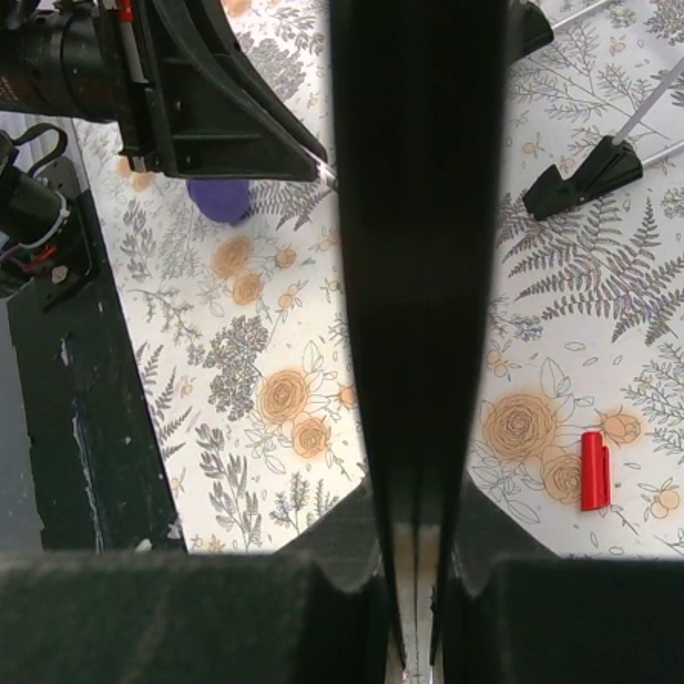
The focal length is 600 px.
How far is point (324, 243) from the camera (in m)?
0.46
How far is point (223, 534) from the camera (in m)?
0.40
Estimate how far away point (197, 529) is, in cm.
41.1
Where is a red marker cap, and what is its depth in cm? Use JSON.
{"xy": [595, 479], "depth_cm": 31.3}
